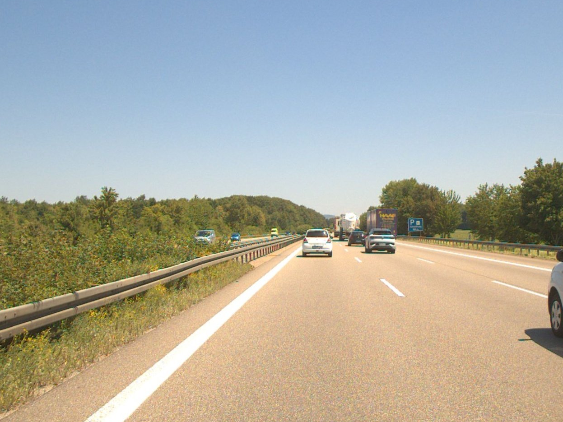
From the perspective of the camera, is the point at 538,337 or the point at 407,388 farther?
the point at 538,337

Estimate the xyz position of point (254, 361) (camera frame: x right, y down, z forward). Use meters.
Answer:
(-0.31, 1.67, 8.54)

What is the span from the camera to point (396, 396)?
672 cm

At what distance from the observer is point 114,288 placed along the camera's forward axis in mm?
11164

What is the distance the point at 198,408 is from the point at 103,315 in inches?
163

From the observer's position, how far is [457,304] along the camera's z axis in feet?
49.5

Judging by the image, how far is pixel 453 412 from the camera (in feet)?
19.8

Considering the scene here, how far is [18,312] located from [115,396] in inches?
61.2

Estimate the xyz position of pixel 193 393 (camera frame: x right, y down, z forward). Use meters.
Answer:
(-0.82, 1.63, 6.88)

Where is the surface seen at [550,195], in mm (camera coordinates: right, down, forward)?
(21760, -1198, 57599)

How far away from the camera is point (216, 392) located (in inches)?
272

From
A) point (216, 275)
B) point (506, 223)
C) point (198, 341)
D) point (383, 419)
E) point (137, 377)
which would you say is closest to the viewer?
point (383, 419)

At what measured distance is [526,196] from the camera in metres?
60.4

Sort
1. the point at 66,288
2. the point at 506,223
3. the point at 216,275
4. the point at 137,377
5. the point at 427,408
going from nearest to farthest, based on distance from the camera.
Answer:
1. the point at 427,408
2. the point at 137,377
3. the point at 66,288
4. the point at 216,275
5. the point at 506,223

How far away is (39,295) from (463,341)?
18.1ft

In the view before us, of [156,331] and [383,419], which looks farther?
[156,331]

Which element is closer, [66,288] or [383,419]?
[383,419]

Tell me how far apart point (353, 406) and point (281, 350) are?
2775mm

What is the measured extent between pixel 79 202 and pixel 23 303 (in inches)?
2866

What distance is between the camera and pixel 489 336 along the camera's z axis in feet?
34.1

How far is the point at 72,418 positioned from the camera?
6.08 m

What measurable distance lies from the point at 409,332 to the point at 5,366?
5887 millimetres

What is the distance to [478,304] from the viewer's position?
15.0 m
